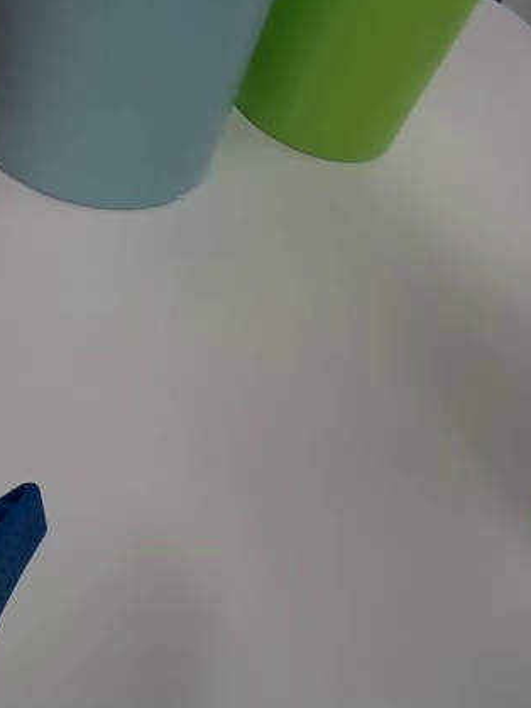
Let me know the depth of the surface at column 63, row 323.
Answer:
About 0.339 meters.
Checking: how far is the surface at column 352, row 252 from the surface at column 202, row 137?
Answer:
About 0.131 meters.
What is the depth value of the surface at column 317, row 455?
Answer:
About 0.337 meters.
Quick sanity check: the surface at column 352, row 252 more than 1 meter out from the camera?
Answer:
No.
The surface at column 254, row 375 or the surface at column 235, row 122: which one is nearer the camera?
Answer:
The surface at column 254, row 375.
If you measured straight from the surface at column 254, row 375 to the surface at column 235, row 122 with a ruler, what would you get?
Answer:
About 0.234 meters.
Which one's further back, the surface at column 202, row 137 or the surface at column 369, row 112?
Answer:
The surface at column 369, row 112.
